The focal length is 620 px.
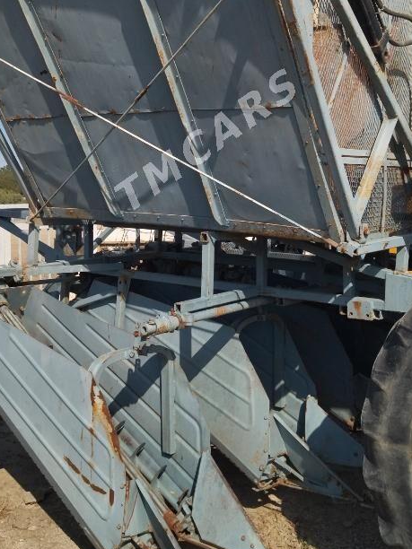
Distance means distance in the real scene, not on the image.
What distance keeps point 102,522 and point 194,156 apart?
169cm

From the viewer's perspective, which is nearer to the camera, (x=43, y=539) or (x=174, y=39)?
(x=174, y=39)

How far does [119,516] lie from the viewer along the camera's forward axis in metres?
2.78

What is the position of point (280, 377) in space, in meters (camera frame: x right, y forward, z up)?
(0.43, 3.66, -0.58)

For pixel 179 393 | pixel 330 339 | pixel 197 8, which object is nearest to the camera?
pixel 197 8

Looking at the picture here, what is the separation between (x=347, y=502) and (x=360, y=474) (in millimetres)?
271

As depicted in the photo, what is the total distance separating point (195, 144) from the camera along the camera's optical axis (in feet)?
9.79

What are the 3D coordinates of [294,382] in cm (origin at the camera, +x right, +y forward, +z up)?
(51, 367, -61)

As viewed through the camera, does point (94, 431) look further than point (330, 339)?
No

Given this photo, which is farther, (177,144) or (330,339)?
(330,339)

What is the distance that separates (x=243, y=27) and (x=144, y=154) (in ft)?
3.24

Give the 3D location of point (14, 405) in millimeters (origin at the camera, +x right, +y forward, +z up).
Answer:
(-953, 3238, -647)

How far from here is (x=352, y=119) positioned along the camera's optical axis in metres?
2.69

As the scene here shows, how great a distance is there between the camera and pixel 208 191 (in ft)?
10.1

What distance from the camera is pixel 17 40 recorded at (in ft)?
10.9

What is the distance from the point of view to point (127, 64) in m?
2.98

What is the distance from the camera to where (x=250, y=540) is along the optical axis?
2842 mm

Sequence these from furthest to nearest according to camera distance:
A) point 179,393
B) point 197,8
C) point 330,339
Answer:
point 330,339 > point 179,393 > point 197,8

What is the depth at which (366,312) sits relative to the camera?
9.46ft

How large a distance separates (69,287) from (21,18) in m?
1.91

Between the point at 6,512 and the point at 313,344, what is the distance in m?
1.97

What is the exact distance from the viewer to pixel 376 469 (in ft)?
8.17

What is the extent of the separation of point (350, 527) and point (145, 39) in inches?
105
